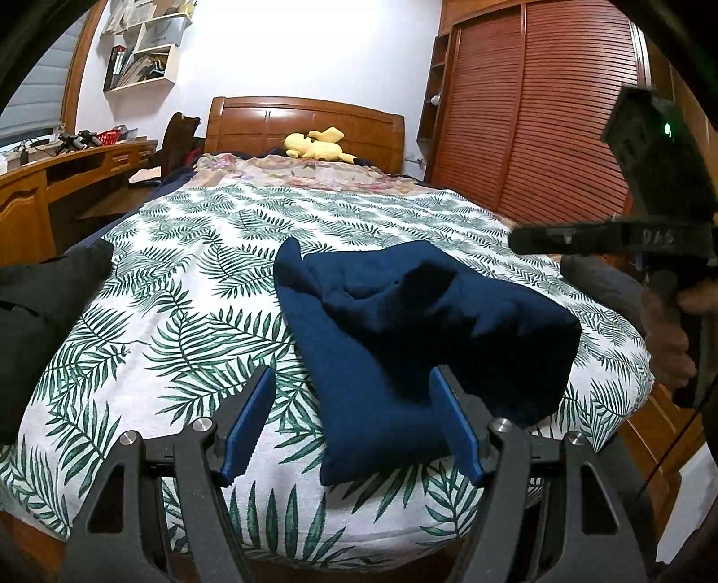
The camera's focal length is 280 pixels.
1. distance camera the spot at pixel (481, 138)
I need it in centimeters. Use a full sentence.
Measured from the camera, the spot at pixel (481, 138) is 124.3 cm away.
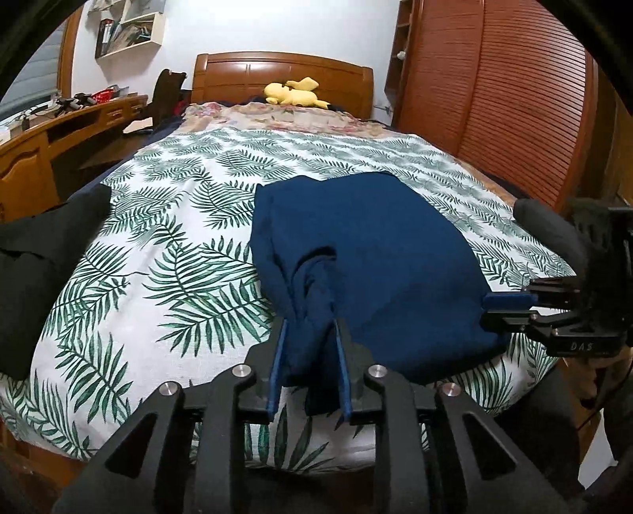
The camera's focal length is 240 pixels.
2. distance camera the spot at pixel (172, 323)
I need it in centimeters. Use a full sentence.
Measured from the camera, the spot at pixel (172, 323) is 16.2 cm away.
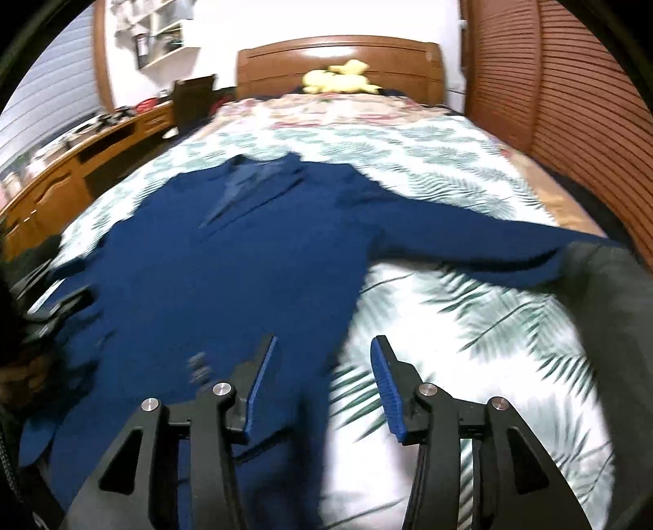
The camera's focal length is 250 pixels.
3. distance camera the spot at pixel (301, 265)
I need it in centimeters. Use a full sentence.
Measured from the camera, the spot at pixel (301, 265) is 27.0 cm away.
